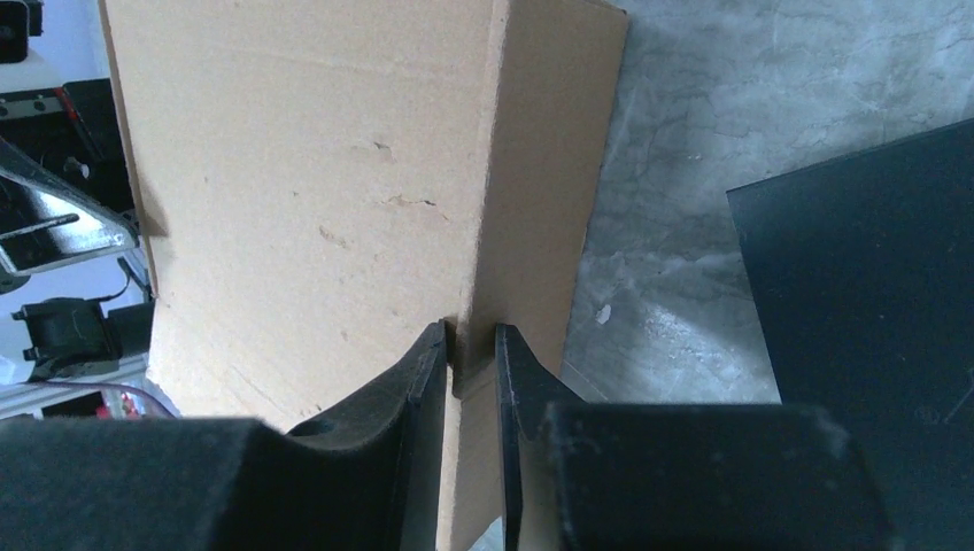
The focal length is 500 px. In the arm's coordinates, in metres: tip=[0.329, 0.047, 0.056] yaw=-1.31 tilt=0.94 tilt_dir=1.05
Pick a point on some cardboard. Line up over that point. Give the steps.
Cardboard: pixel (366, 134)
Where the gripper would land: (546, 309)
Offset right in the image ≈ -0.044 m
Offset up in the image ≈ 0.058 m
Image right, in the arm's axes = (cos(yaw), sin(yaw)) = (cos(-1.31), sin(-1.31)) = (0.258, -0.966)
Image up, in the arm's axes = (-sin(yaw), cos(yaw)) = (0.966, 0.258)
Move = offset right × image right + offset up × image up = -0.044 × (0.258, -0.966) + 0.058 × (0.966, 0.258) = (0.045, 0.057) m
Target = tip + move = (0.329, 0.047) + (0.045, 0.057) = (0.374, 0.104) m
Length of the move = √(0.045² + 0.057²) = 0.073 m
Lined up to begin with (within 0.02 m)? 0.073 ≥ 0.02, so no
